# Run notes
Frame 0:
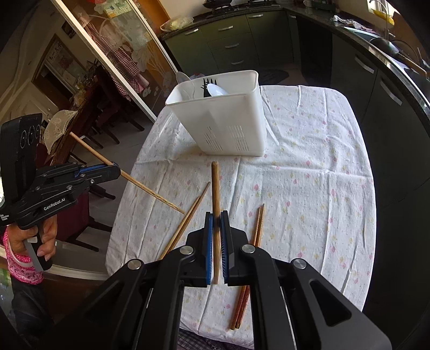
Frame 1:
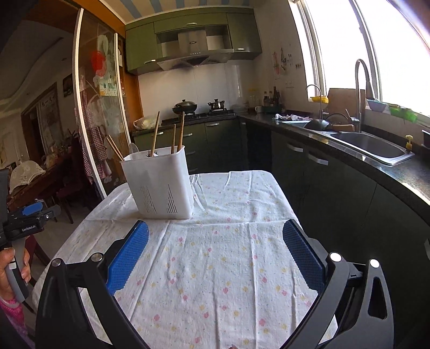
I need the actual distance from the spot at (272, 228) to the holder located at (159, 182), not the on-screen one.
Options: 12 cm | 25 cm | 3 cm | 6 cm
25 cm
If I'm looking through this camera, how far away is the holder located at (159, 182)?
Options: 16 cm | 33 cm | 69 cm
33 cm
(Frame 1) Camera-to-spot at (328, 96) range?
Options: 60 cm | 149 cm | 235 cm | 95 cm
95 cm
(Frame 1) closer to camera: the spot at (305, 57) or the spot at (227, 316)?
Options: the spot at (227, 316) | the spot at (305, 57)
the spot at (227, 316)
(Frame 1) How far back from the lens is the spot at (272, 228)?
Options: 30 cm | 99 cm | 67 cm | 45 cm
30 cm
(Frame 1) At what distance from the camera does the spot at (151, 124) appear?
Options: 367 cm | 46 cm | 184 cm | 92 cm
184 cm
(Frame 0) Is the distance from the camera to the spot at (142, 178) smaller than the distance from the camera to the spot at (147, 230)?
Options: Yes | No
No
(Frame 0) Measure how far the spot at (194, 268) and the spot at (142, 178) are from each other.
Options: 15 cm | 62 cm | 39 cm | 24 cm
39 cm
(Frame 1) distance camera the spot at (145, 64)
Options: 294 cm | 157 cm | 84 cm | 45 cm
157 cm
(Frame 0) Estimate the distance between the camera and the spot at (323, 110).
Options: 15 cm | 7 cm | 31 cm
31 cm
